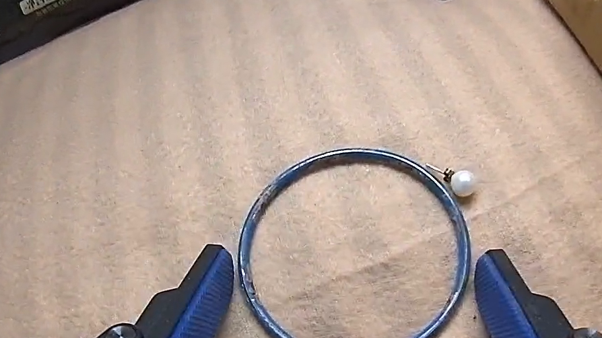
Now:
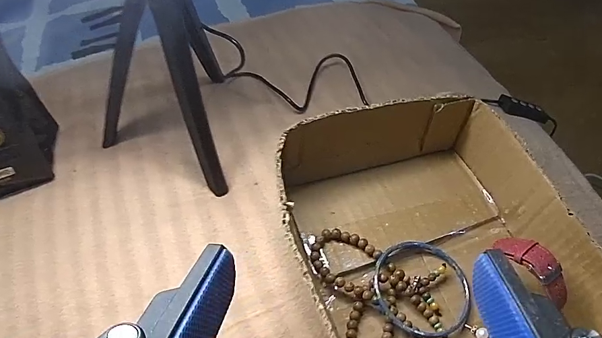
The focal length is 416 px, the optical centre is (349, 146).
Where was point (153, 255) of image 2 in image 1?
[358, 73]
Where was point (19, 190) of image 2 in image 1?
[97, 16]
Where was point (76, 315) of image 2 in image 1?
[200, 191]
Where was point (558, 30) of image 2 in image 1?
out of view
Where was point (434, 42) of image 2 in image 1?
out of view
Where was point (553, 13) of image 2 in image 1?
out of view
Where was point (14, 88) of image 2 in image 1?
out of view
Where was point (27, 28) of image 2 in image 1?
out of view
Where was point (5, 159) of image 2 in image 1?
out of view
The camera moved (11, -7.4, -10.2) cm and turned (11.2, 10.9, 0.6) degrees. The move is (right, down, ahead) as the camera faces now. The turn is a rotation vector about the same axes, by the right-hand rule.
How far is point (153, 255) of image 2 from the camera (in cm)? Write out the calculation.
In image 1: (358, 73)
Lens distortion: too large to triangulate
Estimated depth: about 26.2 cm
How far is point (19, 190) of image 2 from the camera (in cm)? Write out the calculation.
In image 1: (97, 16)
Lens distortion: too large to triangulate
Estimated depth: about 27.1 cm
